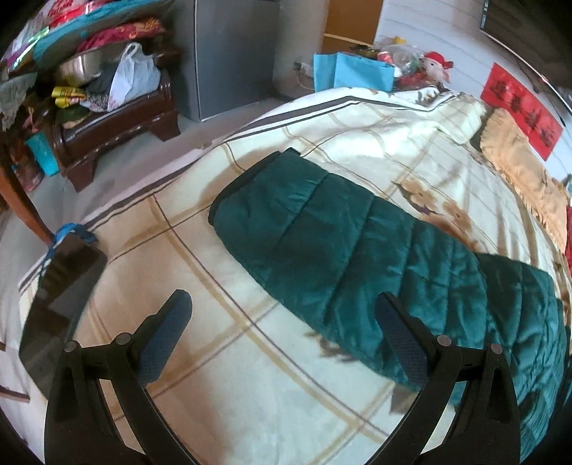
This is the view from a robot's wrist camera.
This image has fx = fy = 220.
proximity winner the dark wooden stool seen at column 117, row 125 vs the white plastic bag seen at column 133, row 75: white plastic bag
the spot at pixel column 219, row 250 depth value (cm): 16.5
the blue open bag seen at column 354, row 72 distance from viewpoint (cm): 57.9
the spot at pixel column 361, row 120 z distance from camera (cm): 30.4
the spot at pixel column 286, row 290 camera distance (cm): 13.8
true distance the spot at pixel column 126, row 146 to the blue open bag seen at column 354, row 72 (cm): 122.7
